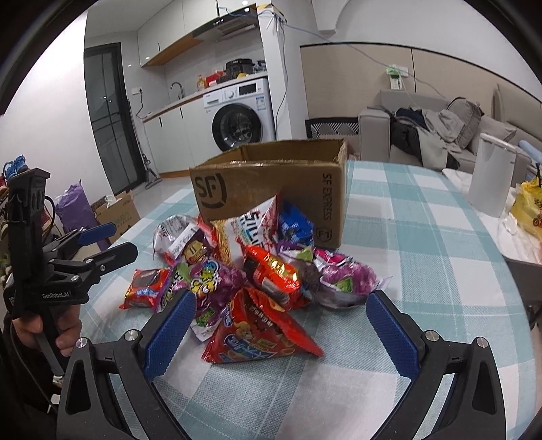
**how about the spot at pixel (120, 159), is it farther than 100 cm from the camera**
yes

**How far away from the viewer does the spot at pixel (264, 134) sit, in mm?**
The camera is 1927 mm from the spot at pixel (264, 134).

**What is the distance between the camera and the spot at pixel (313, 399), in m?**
Looks like 0.131 m.

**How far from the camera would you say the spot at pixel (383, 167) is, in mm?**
Close to 525 mm.

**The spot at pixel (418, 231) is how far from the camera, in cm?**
The spot at pixel (418, 231) sits about 28.5 cm away.

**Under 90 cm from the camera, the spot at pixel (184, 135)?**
no

